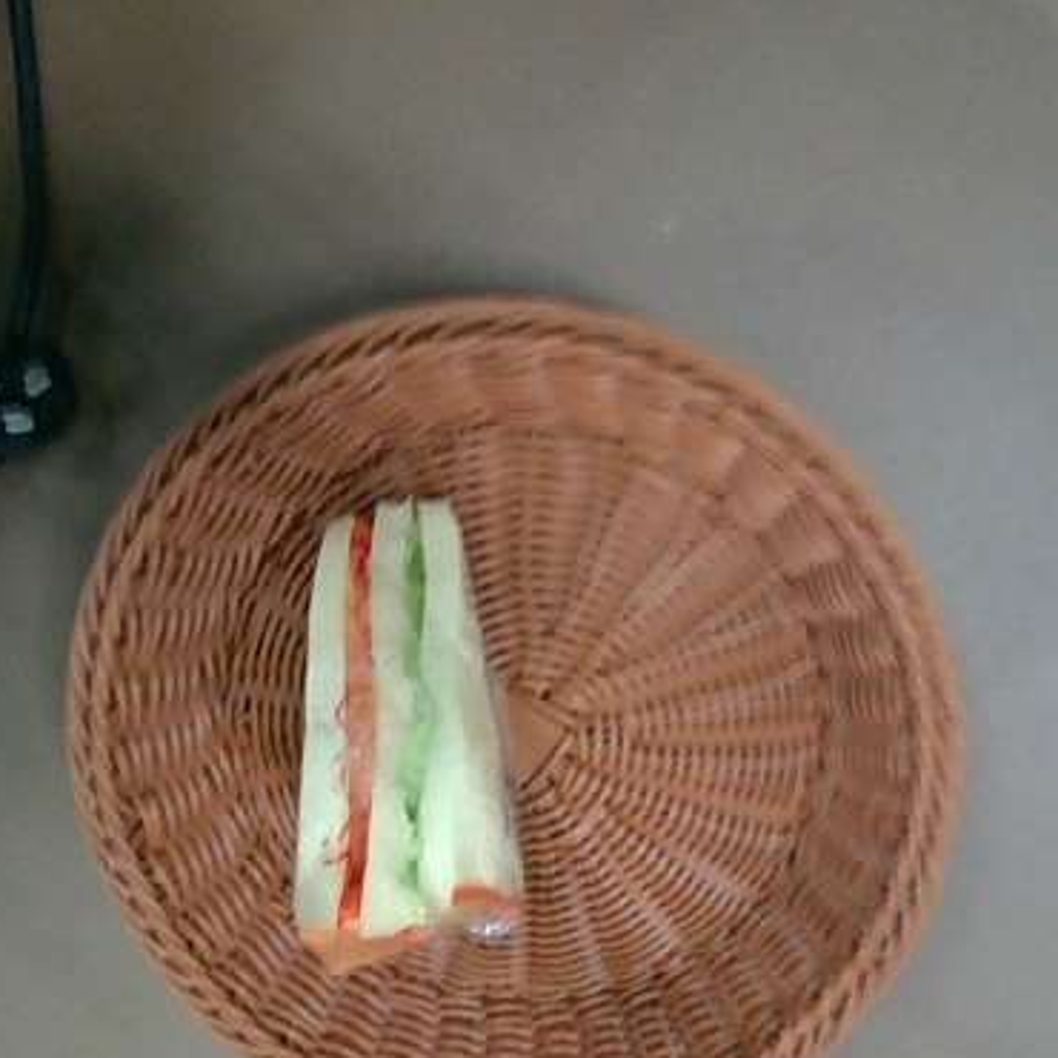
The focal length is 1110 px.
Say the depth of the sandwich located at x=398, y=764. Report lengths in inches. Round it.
Maybe 13 inches.
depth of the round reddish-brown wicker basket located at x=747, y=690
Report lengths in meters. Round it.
The depth is 0.39 meters.
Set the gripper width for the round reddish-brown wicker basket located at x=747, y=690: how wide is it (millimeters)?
My estimate is 290 millimeters.
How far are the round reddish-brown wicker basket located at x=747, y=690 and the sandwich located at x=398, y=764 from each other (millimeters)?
Close to 132 millimeters.
